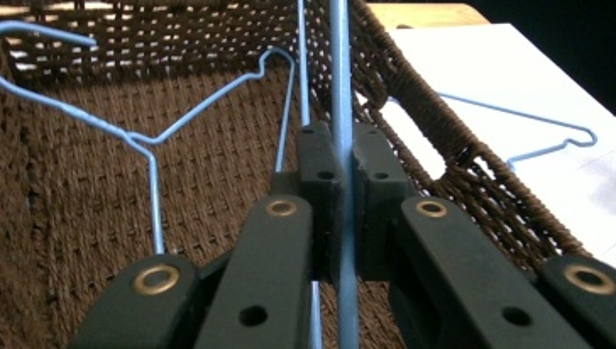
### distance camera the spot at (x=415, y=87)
around 10.8 inches

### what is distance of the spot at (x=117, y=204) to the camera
around 10.0 inches

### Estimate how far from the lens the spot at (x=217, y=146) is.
around 12.3 inches

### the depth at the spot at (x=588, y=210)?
around 16.7 inches

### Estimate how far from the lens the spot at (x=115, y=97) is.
around 12.2 inches

